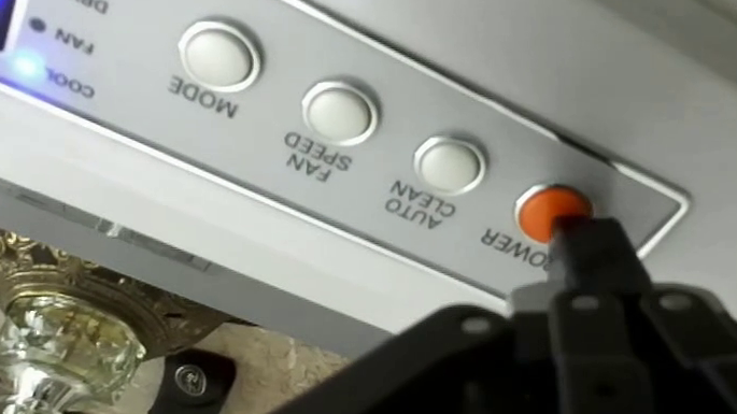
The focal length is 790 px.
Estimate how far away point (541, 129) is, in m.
0.16
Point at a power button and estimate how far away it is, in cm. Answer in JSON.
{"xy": [551, 208], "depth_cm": 17.0}
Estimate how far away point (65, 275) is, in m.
0.60
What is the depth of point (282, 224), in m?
0.18
